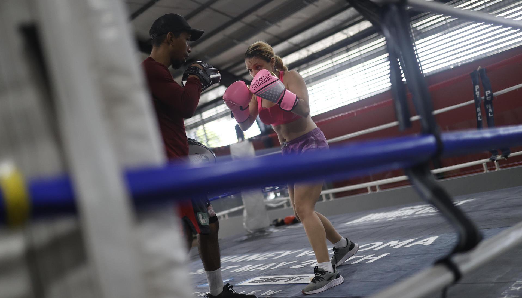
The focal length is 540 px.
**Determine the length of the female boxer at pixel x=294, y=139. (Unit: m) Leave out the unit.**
1.58

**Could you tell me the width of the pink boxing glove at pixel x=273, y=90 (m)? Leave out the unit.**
0.14

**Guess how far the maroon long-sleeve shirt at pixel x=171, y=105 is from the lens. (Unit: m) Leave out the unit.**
2.83

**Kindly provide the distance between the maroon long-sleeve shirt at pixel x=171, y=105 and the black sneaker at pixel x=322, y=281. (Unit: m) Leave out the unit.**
1.27

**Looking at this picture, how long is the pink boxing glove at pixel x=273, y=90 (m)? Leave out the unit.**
0.30

